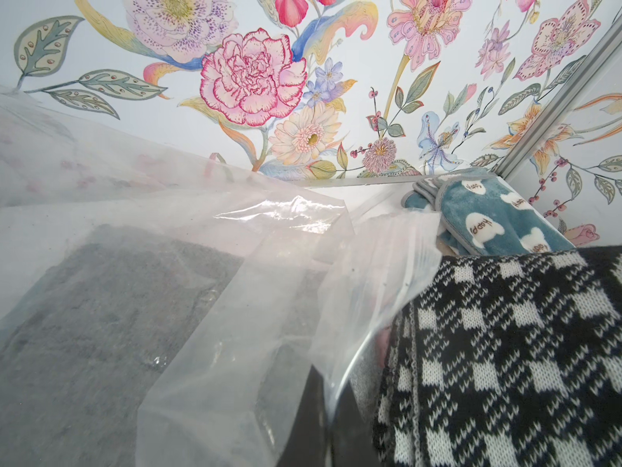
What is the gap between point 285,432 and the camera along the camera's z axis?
0.270 meters

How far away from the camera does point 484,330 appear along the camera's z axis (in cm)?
20.4

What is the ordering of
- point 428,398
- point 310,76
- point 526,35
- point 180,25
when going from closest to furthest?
point 428,398 < point 180,25 < point 310,76 < point 526,35

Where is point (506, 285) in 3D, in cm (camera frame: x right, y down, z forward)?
(16.7, 4.2, 21.1)

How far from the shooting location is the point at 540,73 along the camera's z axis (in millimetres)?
552

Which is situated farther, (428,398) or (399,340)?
(399,340)

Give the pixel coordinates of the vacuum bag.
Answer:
(243, 226)

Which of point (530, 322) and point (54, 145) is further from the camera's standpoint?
point (54, 145)

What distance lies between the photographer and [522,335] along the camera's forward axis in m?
0.188

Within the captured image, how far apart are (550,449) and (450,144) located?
62.2cm

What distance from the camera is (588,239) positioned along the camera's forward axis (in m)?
0.601

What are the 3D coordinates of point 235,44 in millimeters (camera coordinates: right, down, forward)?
(-101, -238, 357)

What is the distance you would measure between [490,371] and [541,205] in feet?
2.421

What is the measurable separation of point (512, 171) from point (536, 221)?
1.263ft

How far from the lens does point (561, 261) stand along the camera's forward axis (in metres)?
0.199

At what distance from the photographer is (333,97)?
45.3 cm

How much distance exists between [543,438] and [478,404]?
1.45 inches

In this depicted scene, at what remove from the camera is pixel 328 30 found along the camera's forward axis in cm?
37.7
